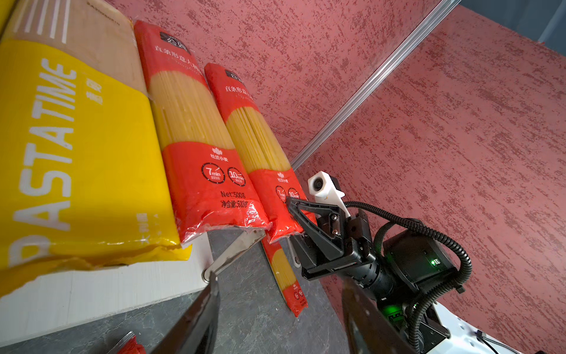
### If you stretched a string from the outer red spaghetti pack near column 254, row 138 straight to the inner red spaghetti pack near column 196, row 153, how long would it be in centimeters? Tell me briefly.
About 8.8 cm, straight-line.

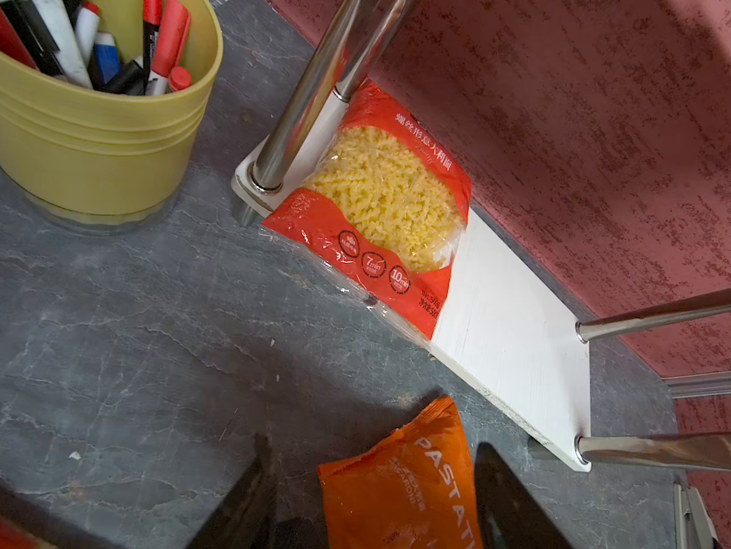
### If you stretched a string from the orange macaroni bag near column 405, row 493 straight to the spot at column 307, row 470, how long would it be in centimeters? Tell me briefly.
About 8.5 cm, straight-line.

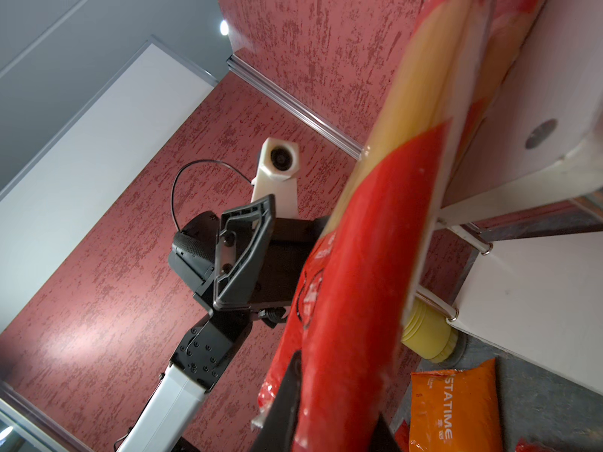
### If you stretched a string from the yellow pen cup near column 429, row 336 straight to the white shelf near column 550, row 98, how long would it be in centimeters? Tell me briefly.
About 54.4 cm, straight-line.

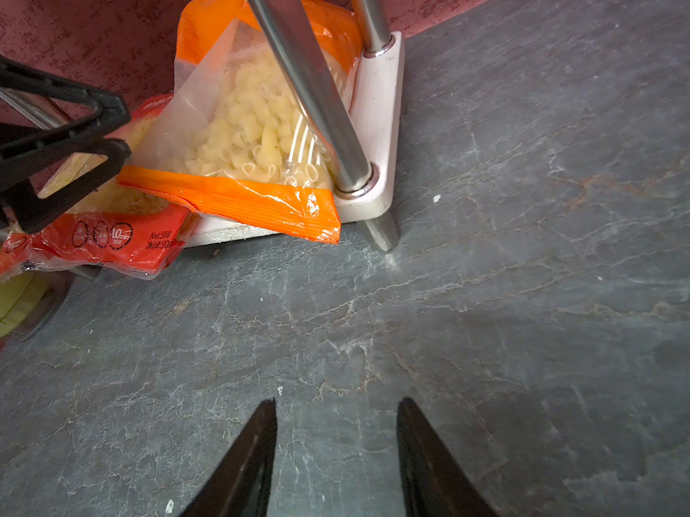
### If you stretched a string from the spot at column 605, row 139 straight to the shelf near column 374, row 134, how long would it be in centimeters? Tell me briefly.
About 15.6 cm, straight-line.

